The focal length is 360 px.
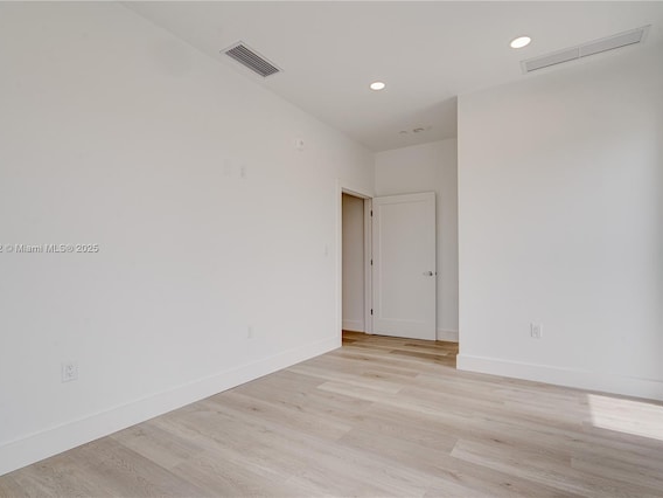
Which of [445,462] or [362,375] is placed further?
[362,375]

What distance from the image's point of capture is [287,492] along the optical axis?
1.69 meters

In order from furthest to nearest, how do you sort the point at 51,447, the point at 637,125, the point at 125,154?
1. the point at 637,125
2. the point at 125,154
3. the point at 51,447

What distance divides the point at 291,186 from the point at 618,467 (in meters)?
3.34

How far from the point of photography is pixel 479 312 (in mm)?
3674

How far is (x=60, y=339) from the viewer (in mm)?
2043

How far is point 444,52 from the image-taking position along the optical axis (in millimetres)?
2990

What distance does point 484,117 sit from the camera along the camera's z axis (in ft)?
12.1

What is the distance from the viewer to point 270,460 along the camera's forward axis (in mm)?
1968

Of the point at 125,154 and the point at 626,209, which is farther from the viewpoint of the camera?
the point at 626,209

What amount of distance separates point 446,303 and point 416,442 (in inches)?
126

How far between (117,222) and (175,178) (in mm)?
567

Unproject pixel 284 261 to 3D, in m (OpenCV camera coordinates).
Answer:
(-0.50, 0.13, 3.82)

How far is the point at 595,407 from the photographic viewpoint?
276 centimetres

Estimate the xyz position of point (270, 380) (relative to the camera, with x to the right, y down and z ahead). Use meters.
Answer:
(-0.57, 1.21, 3.34)

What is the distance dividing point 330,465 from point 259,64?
10.1 feet

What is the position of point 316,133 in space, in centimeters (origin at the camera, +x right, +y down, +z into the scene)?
(-18, -139, 438)

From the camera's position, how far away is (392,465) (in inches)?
75.6

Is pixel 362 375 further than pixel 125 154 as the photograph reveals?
Yes

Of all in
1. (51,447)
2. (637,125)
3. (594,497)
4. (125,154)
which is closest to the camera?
(594,497)

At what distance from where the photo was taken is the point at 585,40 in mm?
2850

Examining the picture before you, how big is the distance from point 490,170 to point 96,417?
12.5 feet

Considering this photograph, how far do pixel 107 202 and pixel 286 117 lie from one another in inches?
85.2
